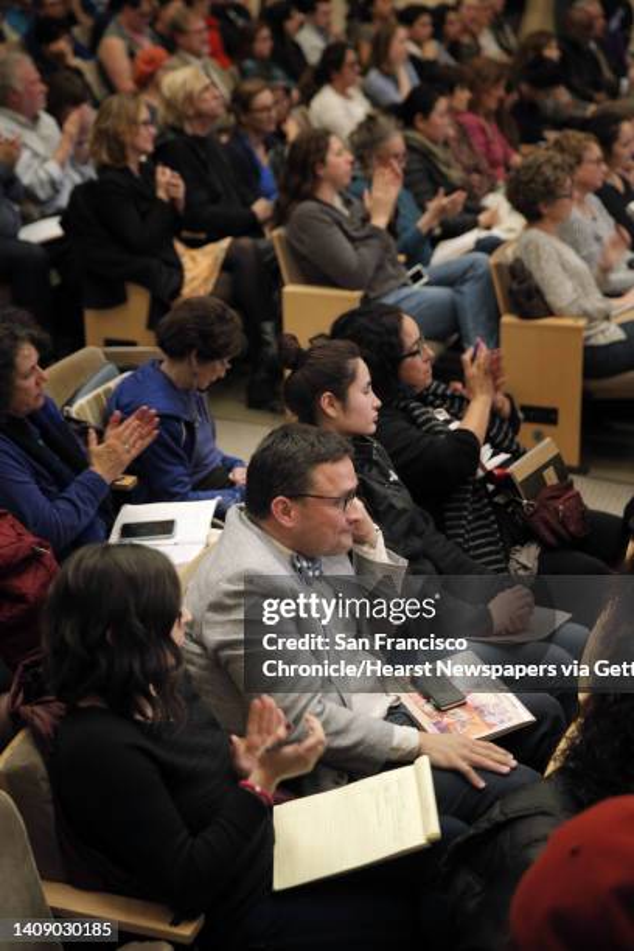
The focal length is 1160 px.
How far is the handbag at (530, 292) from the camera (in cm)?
435.9
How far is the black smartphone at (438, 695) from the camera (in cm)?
234.8
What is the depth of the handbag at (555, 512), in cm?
311.3
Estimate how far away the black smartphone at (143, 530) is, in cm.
283.4
